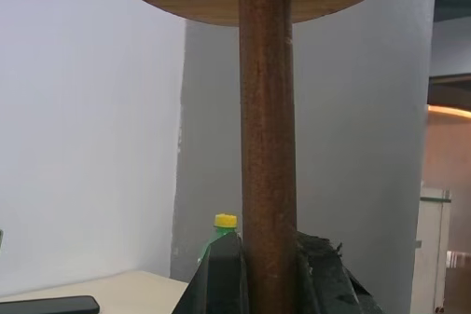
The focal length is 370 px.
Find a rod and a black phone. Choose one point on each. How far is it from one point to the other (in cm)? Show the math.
Rod: pixel (264, 4), depth ≈ 7.7 cm
Black phone: pixel (76, 307), depth ≈ 50.1 cm
Difference across the image ≈ 28.0 cm
Depth difference = 50.1 − 7.7 = 42.4 cm
Total distance = √(difference across the image² + depth difference²) = √(28.0² + 42.4²) = 50.8 cm
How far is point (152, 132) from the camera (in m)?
0.786
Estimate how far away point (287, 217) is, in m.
0.076
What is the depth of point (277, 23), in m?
0.077
